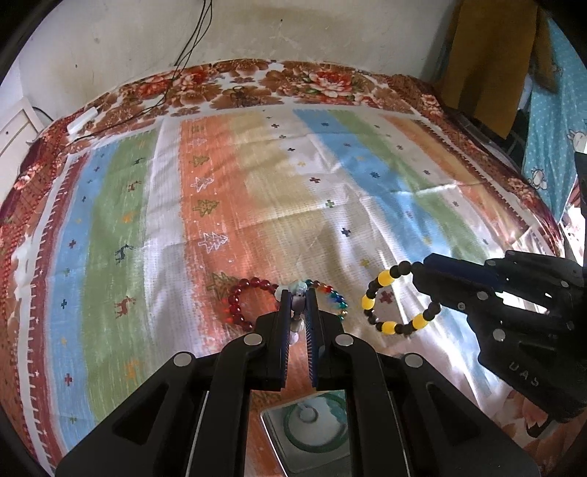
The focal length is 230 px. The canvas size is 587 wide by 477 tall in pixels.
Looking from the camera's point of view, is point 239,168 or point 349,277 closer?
point 349,277

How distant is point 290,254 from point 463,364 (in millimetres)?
296

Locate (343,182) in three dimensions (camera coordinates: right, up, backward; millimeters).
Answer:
(84, 109, -395)

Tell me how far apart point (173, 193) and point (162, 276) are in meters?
0.158

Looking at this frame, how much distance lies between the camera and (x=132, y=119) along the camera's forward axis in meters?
0.474

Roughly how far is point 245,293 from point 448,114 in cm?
115.6

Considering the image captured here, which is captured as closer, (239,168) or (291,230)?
(291,230)

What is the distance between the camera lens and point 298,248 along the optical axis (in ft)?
1.002

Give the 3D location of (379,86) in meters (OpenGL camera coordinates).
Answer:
(0.359, 0.683, -0.765)

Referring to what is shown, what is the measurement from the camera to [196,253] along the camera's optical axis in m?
0.281

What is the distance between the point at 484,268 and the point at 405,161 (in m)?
0.474

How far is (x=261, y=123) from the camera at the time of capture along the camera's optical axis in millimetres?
501

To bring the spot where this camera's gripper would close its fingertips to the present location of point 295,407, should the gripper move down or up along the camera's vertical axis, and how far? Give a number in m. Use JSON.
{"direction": "down", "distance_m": 0.135}

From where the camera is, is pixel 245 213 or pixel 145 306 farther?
pixel 245 213

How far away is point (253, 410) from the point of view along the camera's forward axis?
0.182 metres

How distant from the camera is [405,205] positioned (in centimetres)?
38.5

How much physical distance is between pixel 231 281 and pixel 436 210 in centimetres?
40.9

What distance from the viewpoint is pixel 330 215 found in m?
0.344

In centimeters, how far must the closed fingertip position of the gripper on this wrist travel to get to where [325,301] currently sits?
14.7

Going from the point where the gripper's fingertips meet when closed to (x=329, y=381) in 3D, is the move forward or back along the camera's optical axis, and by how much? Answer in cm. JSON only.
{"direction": "back", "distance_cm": 6.7}

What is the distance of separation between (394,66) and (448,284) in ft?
4.096

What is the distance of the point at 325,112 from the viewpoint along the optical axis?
23.56 inches

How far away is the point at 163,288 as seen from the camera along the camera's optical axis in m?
0.242

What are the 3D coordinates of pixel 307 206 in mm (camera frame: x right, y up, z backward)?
(15, 55, -349)

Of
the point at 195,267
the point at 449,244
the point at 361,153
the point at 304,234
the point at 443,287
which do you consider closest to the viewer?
the point at 443,287

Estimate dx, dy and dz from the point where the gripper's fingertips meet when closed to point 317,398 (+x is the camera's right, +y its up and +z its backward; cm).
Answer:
(2.1, -13.0, -6.5)

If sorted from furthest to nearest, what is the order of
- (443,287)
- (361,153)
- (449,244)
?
(361,153) → (449,244) → (443,287)
